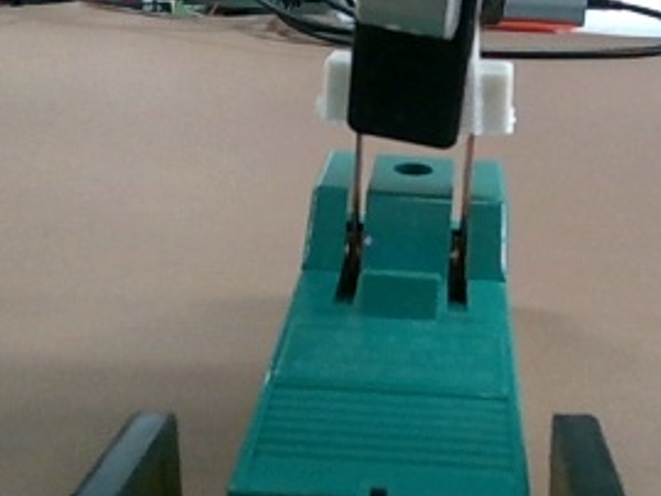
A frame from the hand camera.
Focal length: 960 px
> How far does the camera sit from the load switch located at (387, 369)?
16.6cm from the camera.
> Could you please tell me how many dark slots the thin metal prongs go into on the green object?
The prongs go into two dark slots.
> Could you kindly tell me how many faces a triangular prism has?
A triangular prism has five faces.
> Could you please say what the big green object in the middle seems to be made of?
Hard plastic
> Find the real distance, not the image one, between the spot at pixel (561, 141) and the load switch located at (387, 369).
Around 25.2cm, point to point.
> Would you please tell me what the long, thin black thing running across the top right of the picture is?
It looks like a black cable.
> Under 82cm from the camera, the spot at pixel (561, 141)? (yes/no)
Yes
